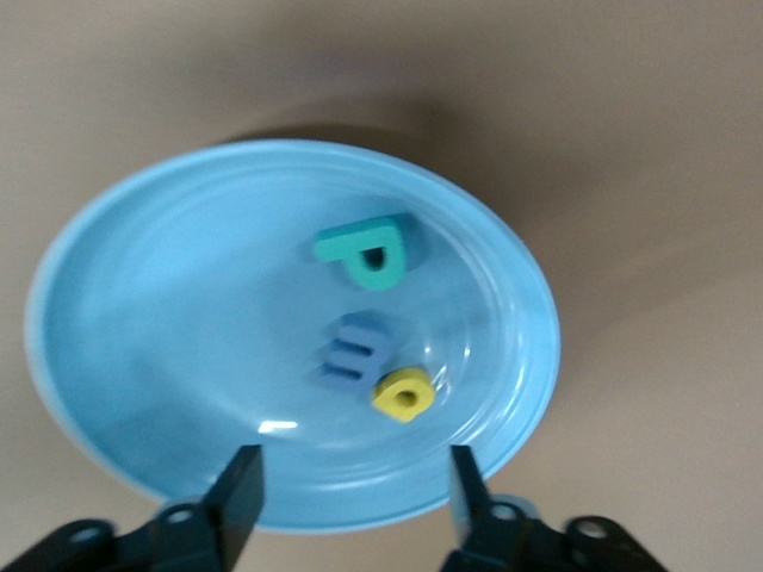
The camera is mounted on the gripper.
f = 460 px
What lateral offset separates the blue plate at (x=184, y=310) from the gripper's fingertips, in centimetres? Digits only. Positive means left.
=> 6.9
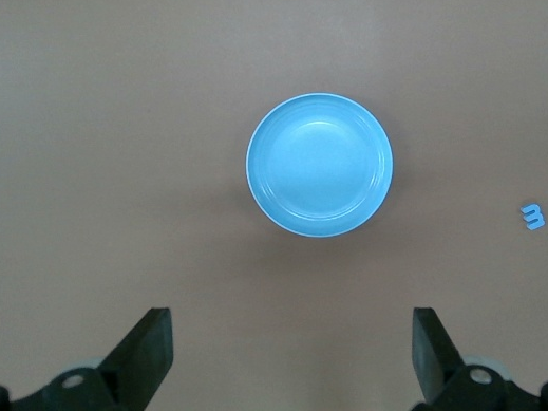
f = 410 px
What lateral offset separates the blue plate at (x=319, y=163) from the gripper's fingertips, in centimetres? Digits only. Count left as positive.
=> -1.0
